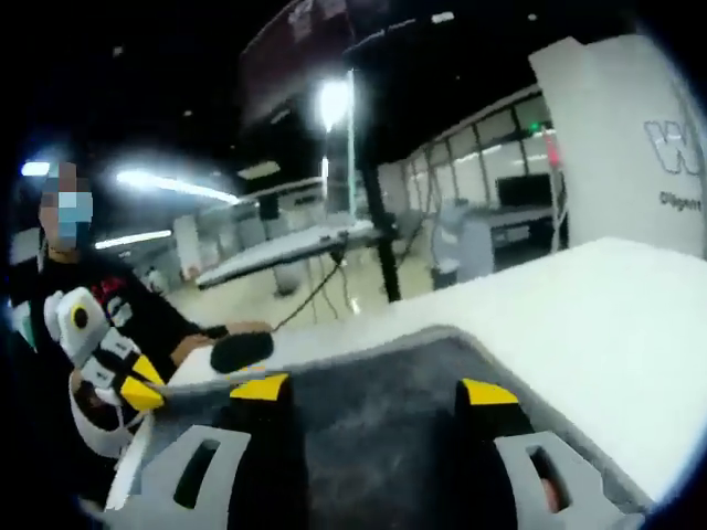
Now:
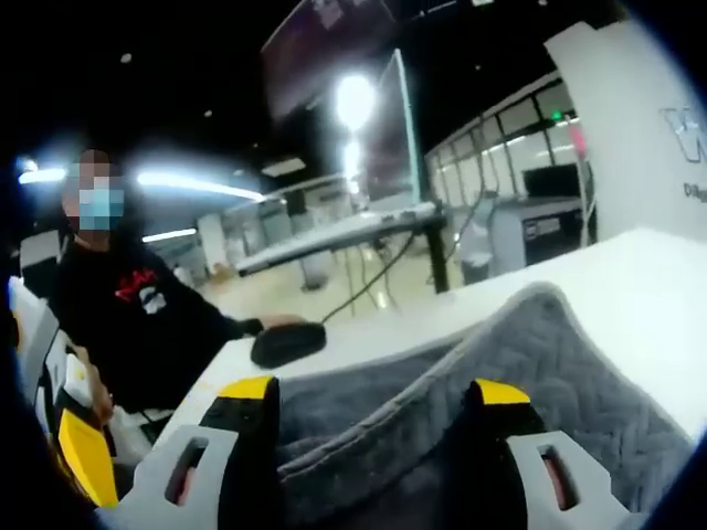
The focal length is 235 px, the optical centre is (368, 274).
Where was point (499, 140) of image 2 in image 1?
[475, 149]
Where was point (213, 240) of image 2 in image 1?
[188, 242]
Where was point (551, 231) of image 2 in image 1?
[521, 238]
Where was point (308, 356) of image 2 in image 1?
[256, 363]
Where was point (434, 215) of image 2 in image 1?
[372, 234]
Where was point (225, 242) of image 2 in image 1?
[200, 245]
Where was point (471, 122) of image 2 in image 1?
[448, 130]
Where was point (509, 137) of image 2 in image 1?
[485, 146]
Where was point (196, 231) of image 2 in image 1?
[171, 233]
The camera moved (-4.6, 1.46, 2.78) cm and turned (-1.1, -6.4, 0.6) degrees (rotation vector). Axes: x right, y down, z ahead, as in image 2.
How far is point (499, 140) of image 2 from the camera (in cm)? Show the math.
In image 1: (475, 149)
Lens distortion: too large to triangulate
Estimated depth ≈ 304.8 cm
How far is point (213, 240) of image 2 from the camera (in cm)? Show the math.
In image 1: (188, 242)
Lens distortion: too large to triangulate
Estimated depth ≈ 394.7 cm
